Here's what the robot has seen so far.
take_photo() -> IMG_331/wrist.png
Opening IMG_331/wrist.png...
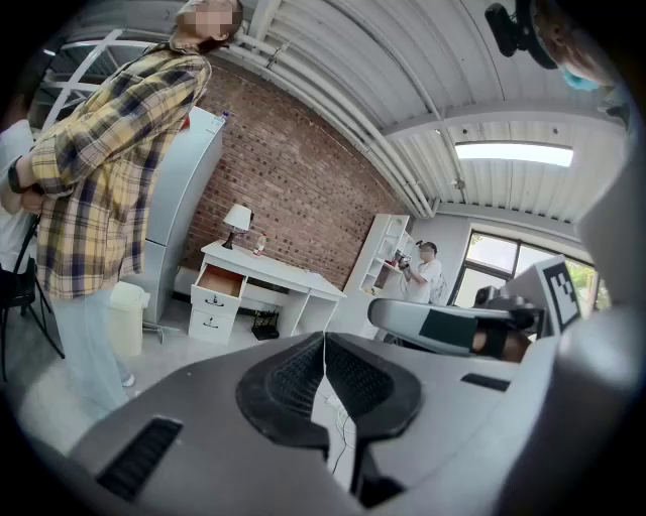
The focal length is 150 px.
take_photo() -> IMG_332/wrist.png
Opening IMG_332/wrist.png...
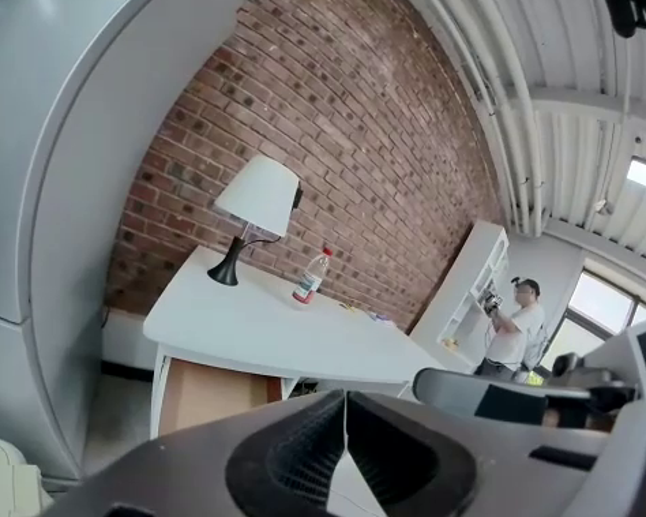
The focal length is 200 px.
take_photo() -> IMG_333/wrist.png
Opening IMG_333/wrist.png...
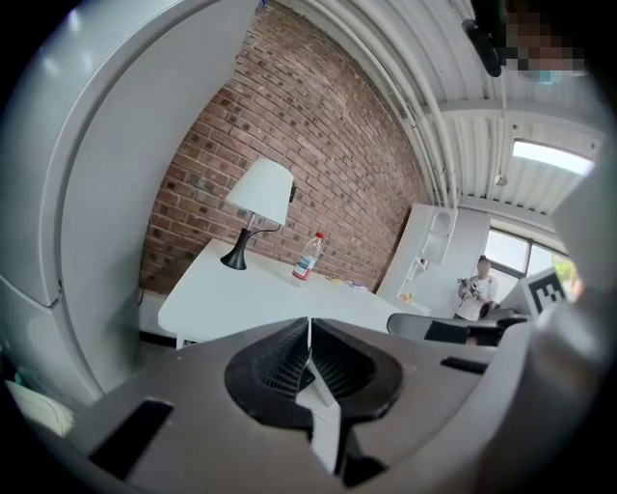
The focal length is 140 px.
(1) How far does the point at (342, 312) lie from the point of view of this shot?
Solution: 0.51 meters
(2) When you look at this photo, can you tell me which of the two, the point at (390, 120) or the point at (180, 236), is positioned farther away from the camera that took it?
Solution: the point at (390, 120)
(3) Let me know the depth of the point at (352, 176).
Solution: 1.03 meters
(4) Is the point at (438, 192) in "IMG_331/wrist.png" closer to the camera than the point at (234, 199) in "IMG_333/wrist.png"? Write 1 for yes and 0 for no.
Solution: 0
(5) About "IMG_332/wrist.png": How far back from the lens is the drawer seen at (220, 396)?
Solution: 0.44 meters
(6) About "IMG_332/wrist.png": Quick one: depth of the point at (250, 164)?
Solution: 0.53 meters
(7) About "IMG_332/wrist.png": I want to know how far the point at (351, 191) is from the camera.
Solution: 1.05 meters
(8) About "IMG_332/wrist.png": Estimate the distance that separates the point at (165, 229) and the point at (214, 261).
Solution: 0.25 meters
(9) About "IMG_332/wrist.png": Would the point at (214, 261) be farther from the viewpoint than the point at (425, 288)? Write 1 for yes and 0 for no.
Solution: 0
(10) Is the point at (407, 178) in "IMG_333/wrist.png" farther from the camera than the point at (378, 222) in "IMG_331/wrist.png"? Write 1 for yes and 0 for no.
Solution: 0
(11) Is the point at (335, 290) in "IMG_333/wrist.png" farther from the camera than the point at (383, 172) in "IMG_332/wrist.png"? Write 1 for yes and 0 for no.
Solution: 0
